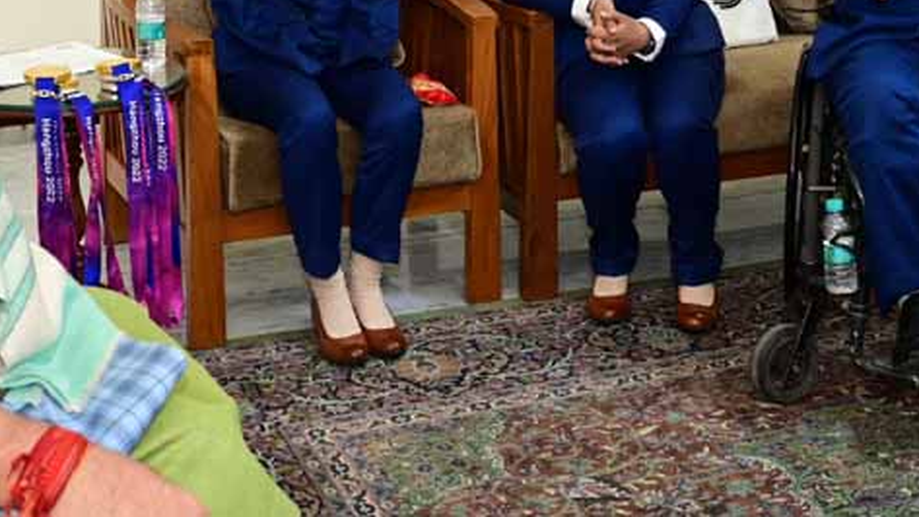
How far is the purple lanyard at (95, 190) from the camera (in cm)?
315.4
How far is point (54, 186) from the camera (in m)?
3.027
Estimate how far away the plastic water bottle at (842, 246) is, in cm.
307.8
